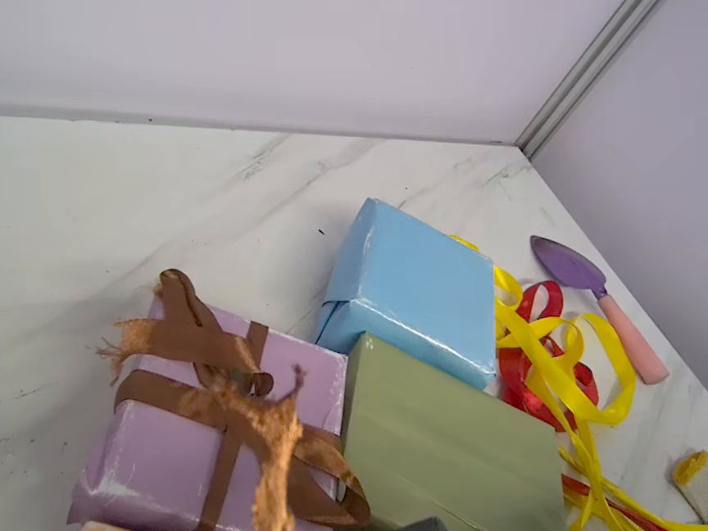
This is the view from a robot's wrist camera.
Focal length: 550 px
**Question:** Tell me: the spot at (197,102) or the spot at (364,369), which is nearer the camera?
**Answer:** spot at (364,369)

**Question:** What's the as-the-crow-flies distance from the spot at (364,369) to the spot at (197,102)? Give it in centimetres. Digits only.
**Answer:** 36.8

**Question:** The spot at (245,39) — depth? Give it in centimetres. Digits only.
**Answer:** 58.2

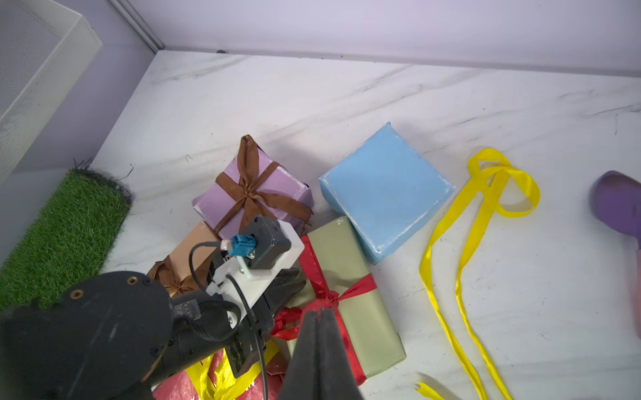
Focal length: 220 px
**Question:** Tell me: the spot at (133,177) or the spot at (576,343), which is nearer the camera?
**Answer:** spot at (576,343)

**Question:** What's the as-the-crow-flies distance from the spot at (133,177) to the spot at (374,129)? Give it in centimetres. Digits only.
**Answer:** 52.9

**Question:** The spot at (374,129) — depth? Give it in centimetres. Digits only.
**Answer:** 42.6

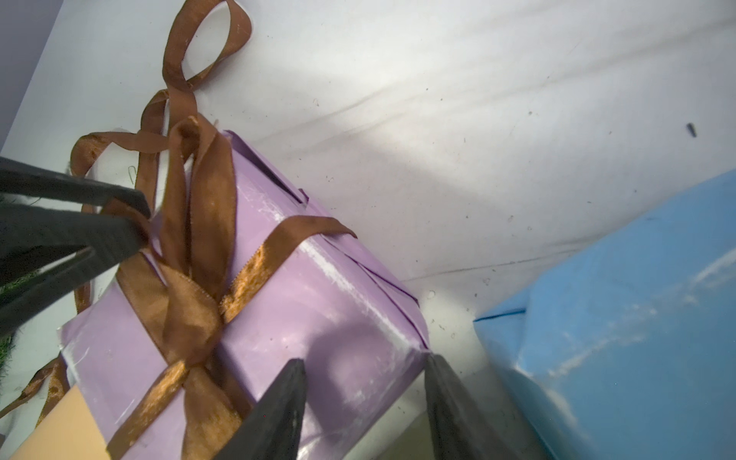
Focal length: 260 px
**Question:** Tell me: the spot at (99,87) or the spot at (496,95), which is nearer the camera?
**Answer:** spot at (496,95)

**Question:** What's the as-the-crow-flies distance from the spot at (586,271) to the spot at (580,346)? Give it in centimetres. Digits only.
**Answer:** 3.8

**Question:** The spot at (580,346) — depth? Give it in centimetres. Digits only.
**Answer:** 7.5

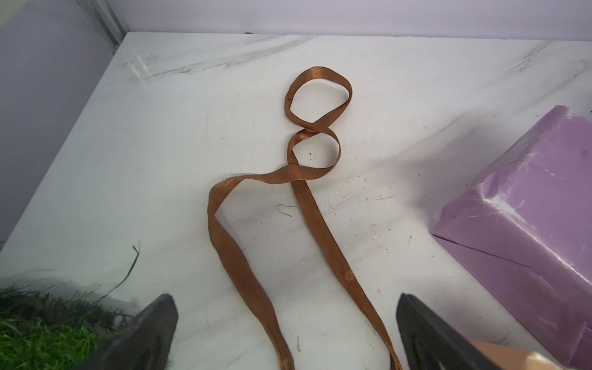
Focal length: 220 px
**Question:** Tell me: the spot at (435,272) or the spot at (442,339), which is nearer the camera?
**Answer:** spot at (442,339)

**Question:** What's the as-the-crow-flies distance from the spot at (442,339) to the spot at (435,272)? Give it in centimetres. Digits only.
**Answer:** 15.8

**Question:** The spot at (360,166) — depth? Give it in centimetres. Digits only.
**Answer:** 25.6

